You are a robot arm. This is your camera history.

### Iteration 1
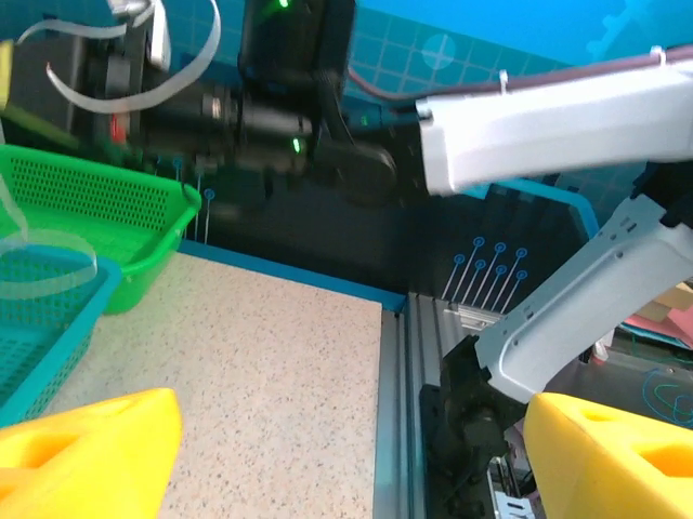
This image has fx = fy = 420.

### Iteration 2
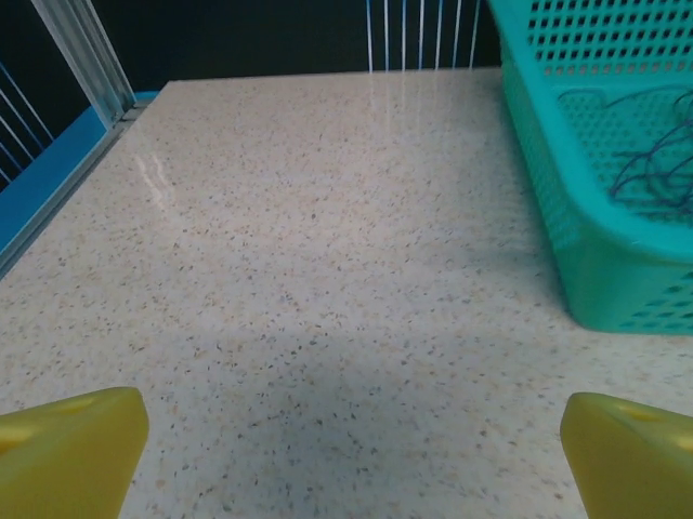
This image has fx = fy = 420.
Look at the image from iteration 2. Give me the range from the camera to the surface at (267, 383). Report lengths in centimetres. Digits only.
22.8
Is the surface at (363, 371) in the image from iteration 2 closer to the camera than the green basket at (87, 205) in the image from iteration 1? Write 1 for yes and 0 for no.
1
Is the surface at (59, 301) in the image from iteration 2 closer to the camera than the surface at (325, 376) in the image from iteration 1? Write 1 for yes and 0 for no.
1
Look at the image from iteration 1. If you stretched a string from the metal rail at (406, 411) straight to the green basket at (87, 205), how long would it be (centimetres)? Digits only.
59.0
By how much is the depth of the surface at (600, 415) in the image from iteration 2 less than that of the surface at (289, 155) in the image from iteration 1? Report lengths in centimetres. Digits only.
20.2
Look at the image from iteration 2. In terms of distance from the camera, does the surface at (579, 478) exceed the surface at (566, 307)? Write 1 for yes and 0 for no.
0
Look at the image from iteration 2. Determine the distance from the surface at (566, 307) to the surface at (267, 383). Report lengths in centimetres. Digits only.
17.6
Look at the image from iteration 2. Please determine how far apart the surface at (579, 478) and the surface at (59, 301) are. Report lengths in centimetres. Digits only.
31.3
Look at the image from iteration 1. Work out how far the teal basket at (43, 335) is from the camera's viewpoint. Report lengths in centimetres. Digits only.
47.6
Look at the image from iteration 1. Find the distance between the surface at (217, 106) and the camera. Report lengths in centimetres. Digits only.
26.4
